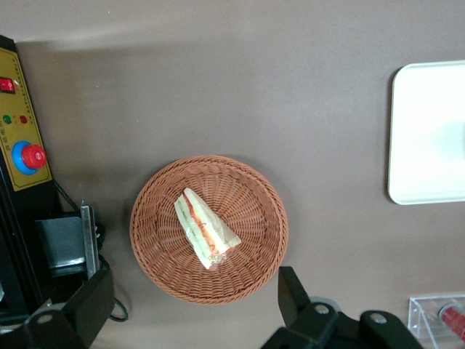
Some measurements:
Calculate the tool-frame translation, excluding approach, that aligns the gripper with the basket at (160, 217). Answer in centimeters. Move the gripper 13.1 cm left and 9.1 cm down.
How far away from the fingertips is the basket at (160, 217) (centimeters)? It's 41.6 cm.
